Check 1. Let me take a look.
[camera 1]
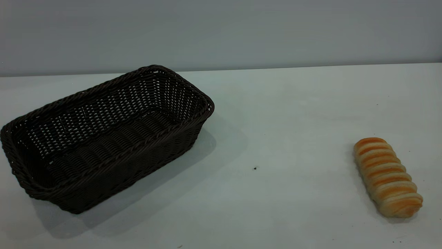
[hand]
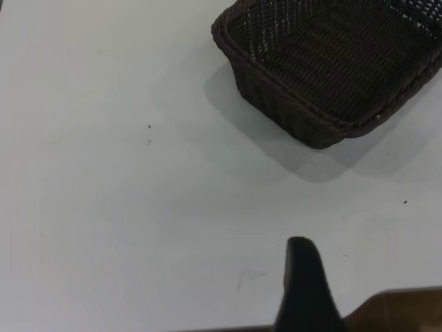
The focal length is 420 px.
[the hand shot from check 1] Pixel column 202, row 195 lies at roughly 46 centimetres from the camera.
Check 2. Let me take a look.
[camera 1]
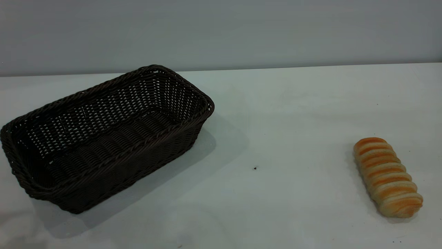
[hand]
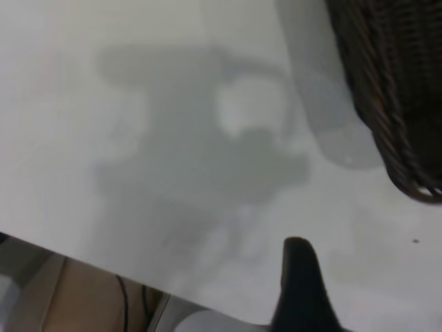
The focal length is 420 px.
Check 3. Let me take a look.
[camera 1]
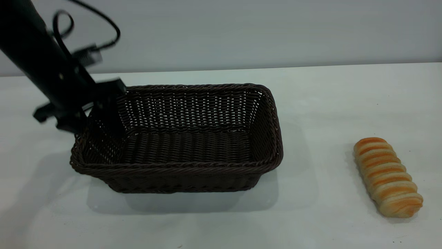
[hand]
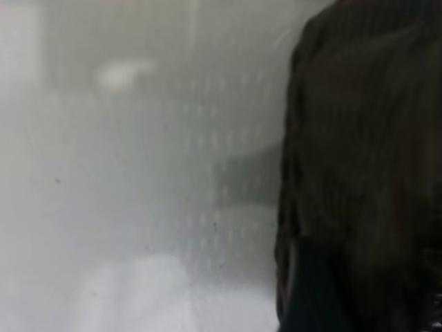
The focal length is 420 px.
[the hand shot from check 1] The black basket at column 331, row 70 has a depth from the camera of 51 centimetres.
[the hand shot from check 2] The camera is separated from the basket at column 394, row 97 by 23 centimetres.
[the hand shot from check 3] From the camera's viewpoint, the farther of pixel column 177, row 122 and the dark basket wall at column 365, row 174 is pixel column 177, row 122.
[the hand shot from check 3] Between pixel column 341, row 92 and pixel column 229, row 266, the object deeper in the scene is pixel column 229, row 266.
